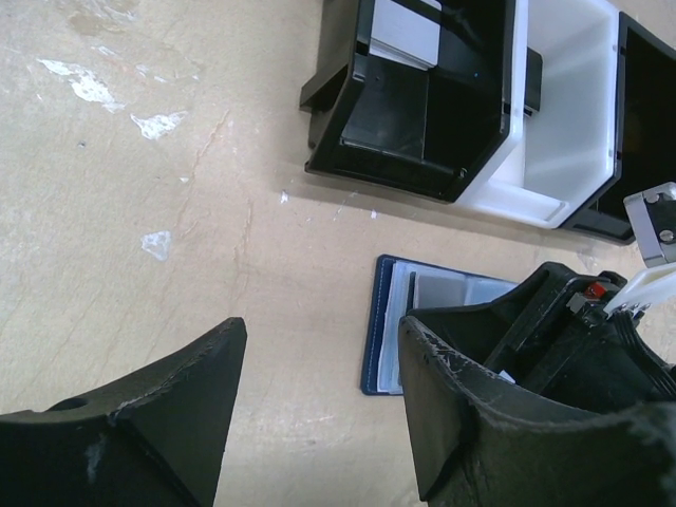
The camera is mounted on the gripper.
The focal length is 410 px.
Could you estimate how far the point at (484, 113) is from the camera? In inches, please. 11.0 inches
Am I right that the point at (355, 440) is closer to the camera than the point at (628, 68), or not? Yes
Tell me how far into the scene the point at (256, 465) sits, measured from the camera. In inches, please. 10.4 inches
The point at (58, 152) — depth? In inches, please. 8.5 inches
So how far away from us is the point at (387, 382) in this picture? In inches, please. 11.9 inches
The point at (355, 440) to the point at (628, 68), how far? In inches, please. 17.1 inches
